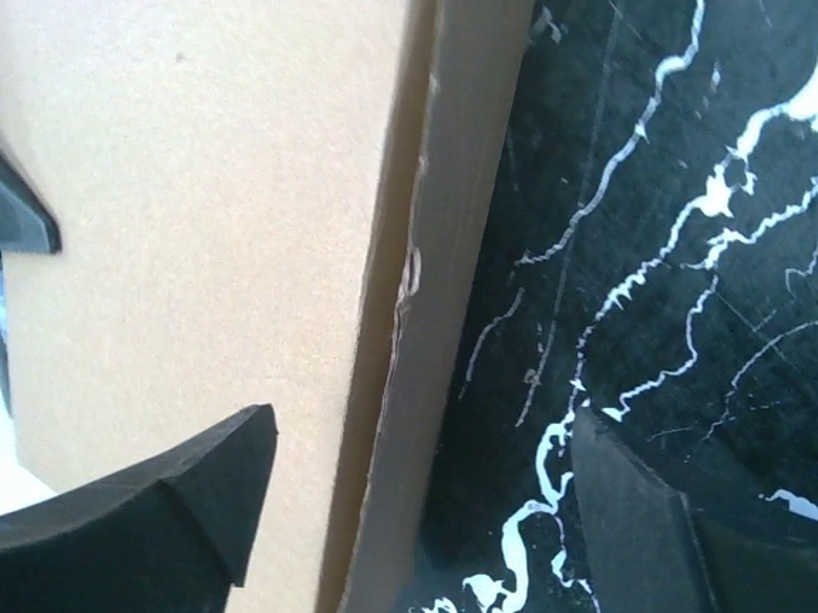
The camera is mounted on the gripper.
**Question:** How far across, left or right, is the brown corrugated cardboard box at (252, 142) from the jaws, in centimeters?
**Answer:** left by 4.6 cm

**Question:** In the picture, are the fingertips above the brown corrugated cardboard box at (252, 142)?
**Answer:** no

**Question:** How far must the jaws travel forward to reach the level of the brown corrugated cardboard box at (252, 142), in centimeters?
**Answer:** about 6.8 cm

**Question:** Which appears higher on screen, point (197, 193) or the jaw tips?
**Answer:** point (197, 193)

